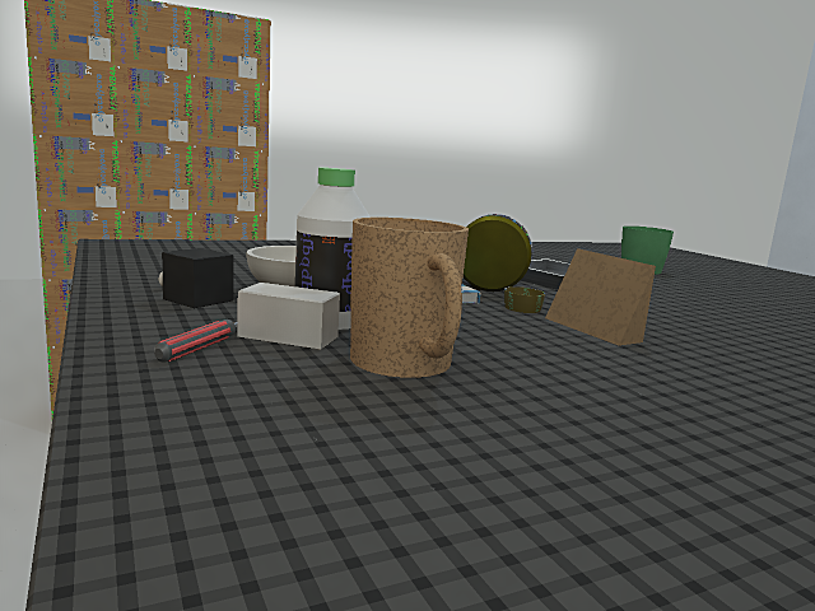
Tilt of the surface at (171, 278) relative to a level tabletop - 90°
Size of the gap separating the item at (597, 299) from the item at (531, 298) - 1.7 cm
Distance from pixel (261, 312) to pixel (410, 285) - 12.8 cm
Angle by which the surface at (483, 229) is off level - 90°
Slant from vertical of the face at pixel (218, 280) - 0°
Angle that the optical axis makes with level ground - 14°
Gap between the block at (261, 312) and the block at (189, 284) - 7.8 cm
